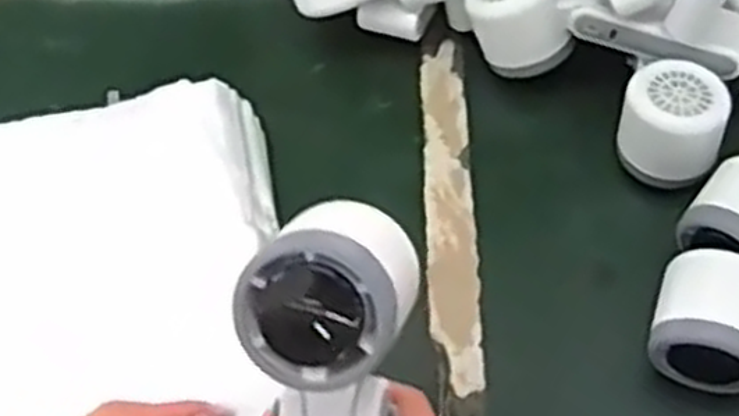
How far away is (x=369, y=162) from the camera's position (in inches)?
23.61

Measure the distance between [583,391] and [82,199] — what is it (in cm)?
28.2

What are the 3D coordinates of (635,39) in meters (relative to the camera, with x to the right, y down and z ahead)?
(0.151, -0.096, 0.557)

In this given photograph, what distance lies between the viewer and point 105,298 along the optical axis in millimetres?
543

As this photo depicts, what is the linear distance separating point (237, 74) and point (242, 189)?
0.361 ft

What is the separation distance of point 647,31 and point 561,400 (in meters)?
0.210

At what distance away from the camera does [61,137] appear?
0.581m

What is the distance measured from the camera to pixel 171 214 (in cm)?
55.5

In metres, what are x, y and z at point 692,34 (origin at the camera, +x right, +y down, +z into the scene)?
(0.177, -0.095, 0.533)

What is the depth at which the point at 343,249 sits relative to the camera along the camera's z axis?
365 mm

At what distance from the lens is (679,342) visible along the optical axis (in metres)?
0.480

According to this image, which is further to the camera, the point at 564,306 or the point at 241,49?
the point at 241,49

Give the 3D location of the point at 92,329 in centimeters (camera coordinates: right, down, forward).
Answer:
(-13.5, 5.9, 53.8)

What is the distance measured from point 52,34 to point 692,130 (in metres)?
0.399

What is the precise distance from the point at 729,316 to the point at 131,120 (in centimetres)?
33.6

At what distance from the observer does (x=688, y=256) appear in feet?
1.645

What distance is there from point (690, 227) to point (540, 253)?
86mm

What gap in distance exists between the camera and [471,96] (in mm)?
622

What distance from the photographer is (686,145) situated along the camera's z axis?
1.774 ft
